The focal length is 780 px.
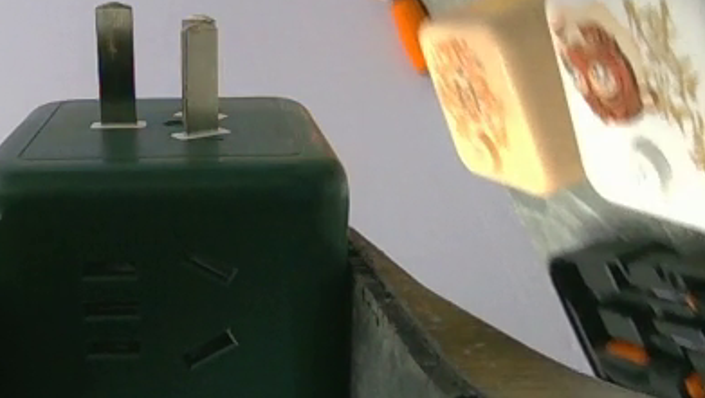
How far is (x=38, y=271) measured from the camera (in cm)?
10.6

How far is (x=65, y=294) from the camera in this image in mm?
108

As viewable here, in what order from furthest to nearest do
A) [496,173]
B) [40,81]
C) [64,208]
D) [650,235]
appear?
1. [40,81]
2. [650,235]
3. [496,173]
4. [64,208]

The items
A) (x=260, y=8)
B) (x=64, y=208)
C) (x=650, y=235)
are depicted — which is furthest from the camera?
(x=260, y=8)

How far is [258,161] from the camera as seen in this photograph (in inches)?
4.38

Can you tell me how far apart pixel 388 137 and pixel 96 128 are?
0.534 metres

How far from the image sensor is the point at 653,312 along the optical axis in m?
0.496

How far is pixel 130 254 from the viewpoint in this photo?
107 millimetres

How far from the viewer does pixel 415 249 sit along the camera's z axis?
2.159ft

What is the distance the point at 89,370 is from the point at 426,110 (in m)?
0.565

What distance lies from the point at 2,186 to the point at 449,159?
577 mm

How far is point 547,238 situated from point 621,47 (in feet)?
1.592

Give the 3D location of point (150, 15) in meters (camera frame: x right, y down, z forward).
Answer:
(-0.163, -0.149, 0.606)

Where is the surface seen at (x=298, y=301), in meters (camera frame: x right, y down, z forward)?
(-0.008, 0.015, 0.114)

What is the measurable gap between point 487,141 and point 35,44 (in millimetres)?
452

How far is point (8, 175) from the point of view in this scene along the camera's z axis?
0.340ft

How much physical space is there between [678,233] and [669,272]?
44 millimetres

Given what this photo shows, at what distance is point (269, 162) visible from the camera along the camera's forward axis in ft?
0.366

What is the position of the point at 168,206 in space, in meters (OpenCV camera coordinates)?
(-0.026, 0.001, 0.106)

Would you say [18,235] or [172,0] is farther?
[172,0]

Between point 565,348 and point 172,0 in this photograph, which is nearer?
point 172,0

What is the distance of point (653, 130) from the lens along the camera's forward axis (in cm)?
17.3

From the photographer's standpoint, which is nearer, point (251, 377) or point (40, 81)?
point (251, 377)
